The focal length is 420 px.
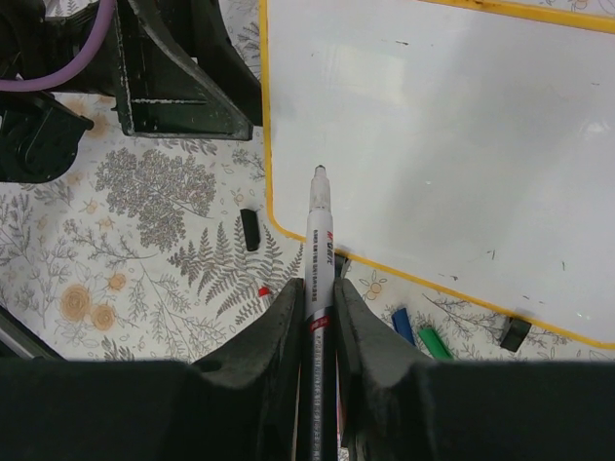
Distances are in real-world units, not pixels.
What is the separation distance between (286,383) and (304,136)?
0.837 ft

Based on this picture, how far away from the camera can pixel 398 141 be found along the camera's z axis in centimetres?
28.1

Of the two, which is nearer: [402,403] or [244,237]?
[402,403]

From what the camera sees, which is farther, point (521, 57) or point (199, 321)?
point (199, 321)

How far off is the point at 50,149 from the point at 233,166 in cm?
16.1

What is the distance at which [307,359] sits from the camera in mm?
115

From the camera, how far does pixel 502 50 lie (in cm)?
22.0

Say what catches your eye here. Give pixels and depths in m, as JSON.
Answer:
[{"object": "whiteboard", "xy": [509, 164], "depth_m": 0.254}, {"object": "marker", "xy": [320, 232], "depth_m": 0.152}]

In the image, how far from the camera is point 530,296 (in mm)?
304

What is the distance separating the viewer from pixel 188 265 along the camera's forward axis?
43.1cm

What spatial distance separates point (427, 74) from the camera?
246mm

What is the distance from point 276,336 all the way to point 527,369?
2.56 inches

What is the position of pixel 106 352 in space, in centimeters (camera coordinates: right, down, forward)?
(-20.8, 12.7, 44.0)

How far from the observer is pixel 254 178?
42.9 cm

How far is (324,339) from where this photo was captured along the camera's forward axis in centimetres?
11.8

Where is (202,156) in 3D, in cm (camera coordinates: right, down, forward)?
(-11.1, -7.8, 45.0)

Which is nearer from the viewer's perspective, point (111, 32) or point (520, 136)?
point (520, 136)

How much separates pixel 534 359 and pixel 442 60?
0.245 meters
